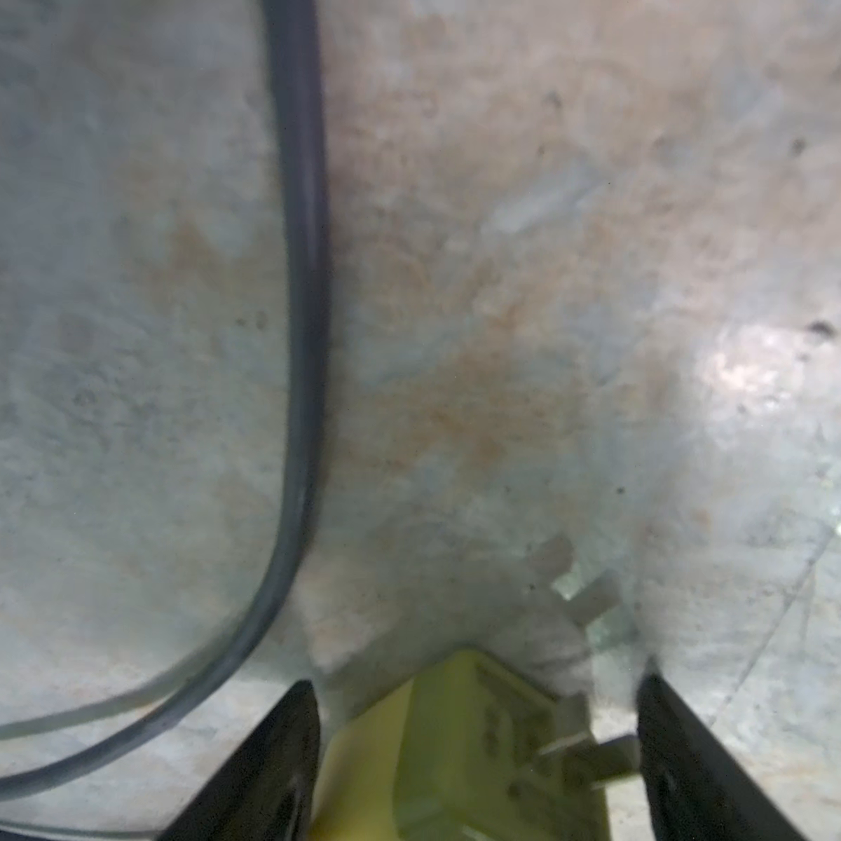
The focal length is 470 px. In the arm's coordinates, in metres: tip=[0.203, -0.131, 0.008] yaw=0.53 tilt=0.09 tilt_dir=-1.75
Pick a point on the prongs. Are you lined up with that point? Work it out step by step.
Prongs: at (596, 763)
Going straight down, the gripper lands at: (480, 690)
Error right in the image ≈ 0.023 m
Error up in the image ≈ -0.005 m
Image right, in the arm's axes = (cos(yaw), sin(yaw)) = (cos(0.53), sin(0.53)) = (0.863, 0.506)
Image up, in the arm's axes = (-sin(yaw), cos(yaw)) = (-0.506, 0.863)
Move = error right · image right + error up · image up = 0.023 · (0.863, 0.506) + (-0.005) · (-0.506, 0.863) = (0.022, 0.007) m
New position = tip + move = (0.203, -0.131) + (0.022, 0.007) = (0.225, -0.124) m
Length of the move = √(0.022² + 0.007²) = 0.023 m
Lined up (within 0.02 m)? 0.023 ≥ 0.02, so no
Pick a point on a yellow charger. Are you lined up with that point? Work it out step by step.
Yellow charger: at (472, 750)
Going straight down, the gripper lands at: (480, 690)
Error right in the image ≈ -0.001 m
Error up in the image ≈ 0.014 m, after correcting for the viewing angle (in raw pixels, the point is below the landing spot)
Image right, in the arm's axes = (cos(yaw), sin(yaw)) = (cos(0.53), sin(0.53)) = (0.863, 0.506)
Image up, in the arm's axes = (-sin(yaw), cos(yaw)) = (-0.506, 0.863)
Move = error right · image right + error up · image up = -0.001 · (0.863, 0.506) + 0.014 · (-0.506, 0.863) = (-0.008, 0.012) m
New position = tip + move = (0.203, -0.131) + (-0.008, 0.012) = (0.195, -0.119) m
Length of the move = √((-0.008)² + 0.012²) = 0.014 m
Lined up (within 0.02 m)? 0.014 < 0.02, so yes
